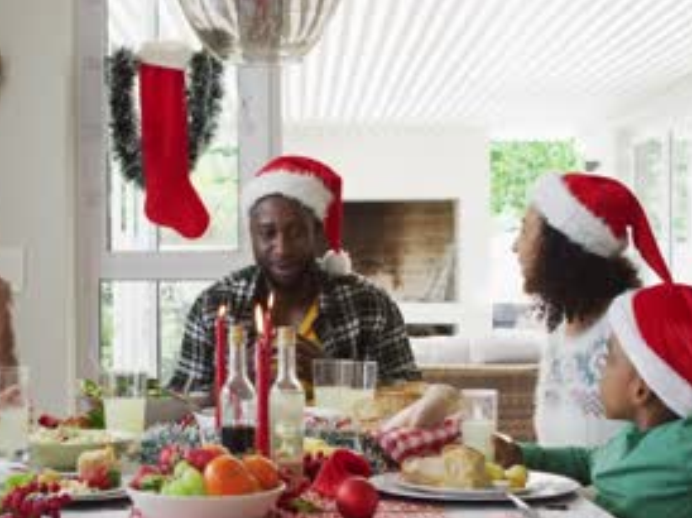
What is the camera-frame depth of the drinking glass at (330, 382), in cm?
232.4
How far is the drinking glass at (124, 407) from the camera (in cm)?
227.0
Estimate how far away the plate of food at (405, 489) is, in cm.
182.6
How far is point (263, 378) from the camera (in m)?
1.875
